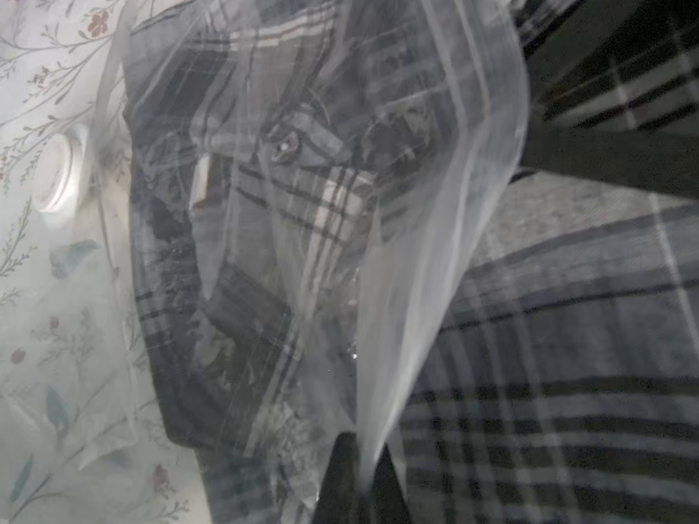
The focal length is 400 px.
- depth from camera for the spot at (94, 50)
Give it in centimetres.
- 23.7 cm
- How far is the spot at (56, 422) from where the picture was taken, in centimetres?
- 22.0 cm
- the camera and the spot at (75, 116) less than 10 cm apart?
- no
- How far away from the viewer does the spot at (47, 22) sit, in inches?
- 9.8 in
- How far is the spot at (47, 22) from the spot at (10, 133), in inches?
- 2.8 in
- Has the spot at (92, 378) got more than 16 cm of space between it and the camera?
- yes
